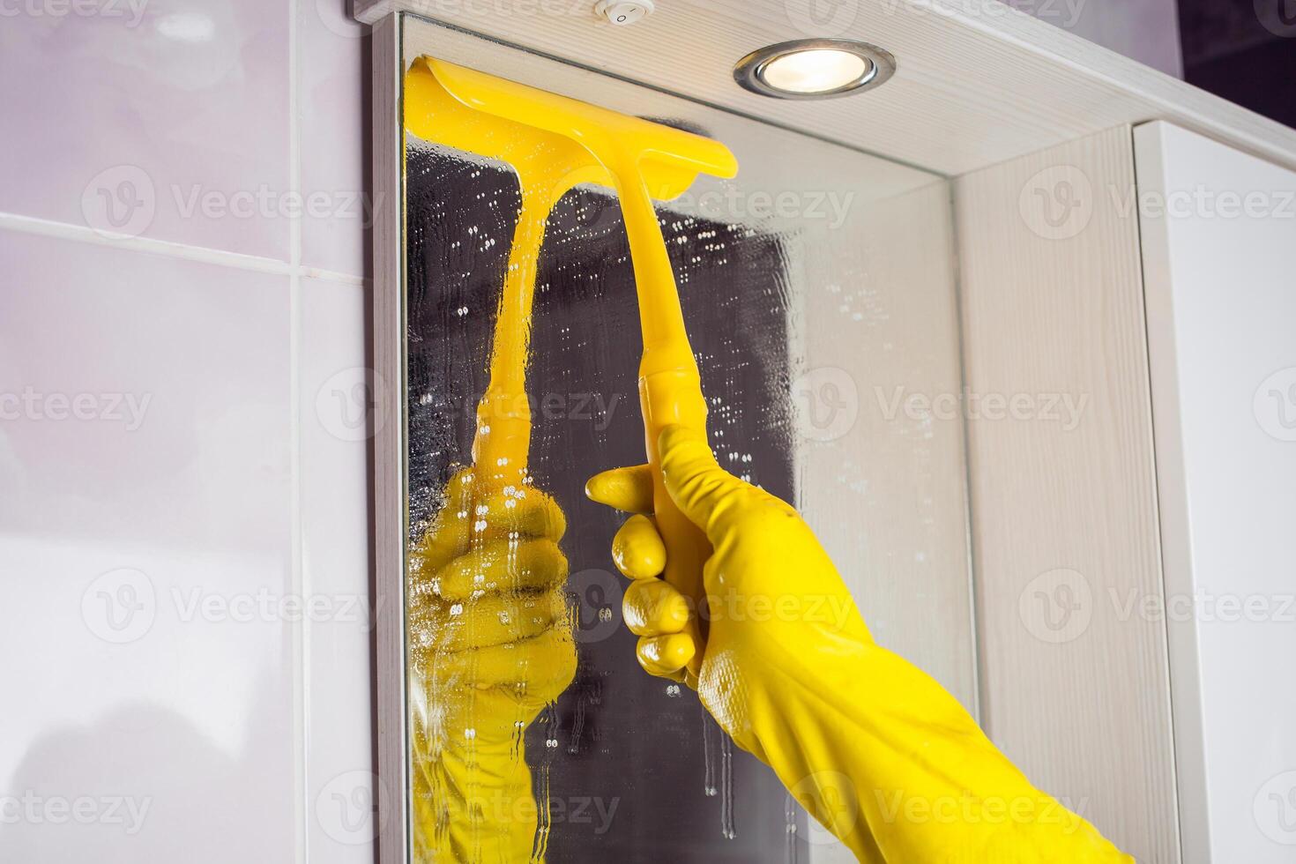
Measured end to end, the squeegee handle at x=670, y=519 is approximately 142 mm.
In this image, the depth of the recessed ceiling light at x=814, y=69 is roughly 804 mm.
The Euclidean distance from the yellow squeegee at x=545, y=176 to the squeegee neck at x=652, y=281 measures 71 mm.
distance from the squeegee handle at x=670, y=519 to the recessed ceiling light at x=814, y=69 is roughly 227 mm
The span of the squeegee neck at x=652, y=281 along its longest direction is 94 mm.
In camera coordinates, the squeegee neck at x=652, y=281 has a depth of 782 mm.
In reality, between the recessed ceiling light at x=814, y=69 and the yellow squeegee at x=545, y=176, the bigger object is the yellow squeegee.
